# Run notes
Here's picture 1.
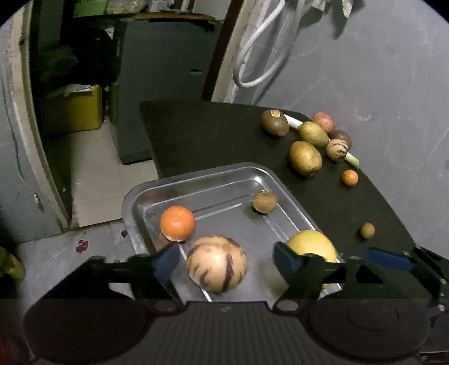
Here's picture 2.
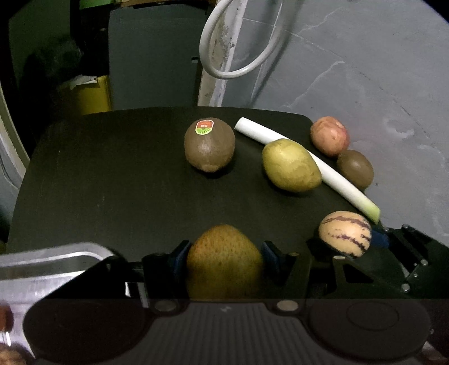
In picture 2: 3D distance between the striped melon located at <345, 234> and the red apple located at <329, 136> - 0.174 m
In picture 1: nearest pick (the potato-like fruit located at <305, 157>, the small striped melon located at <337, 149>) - the potato-like fruit
